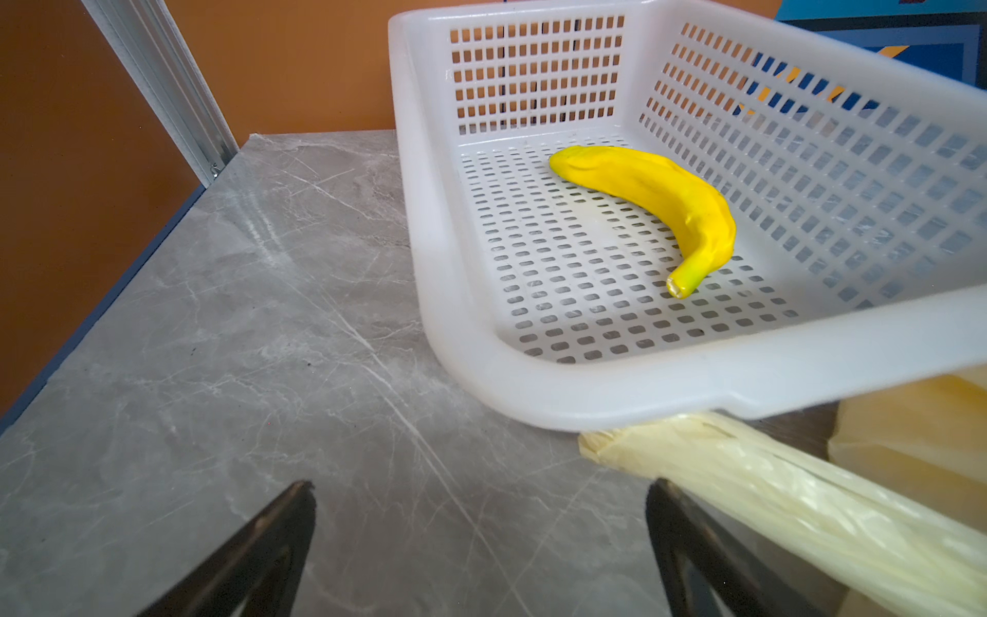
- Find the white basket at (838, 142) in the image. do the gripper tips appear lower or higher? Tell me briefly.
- In the image, the gripper tips appear lower than the white basket at (838, 142).
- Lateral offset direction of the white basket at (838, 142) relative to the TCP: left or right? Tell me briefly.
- Right, I think.
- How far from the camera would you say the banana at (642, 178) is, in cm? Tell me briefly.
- It's about 25.8 cm away.
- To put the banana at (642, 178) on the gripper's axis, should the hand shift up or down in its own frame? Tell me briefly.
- Shift up.
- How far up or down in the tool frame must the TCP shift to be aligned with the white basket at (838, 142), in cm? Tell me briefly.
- Move 7.5 cm up.
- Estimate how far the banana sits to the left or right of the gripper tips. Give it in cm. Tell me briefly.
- About 11.9 cm to the right, I think.
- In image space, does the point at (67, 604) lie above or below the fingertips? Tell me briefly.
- In the image, the point at (67, 604) is below the fingertips.
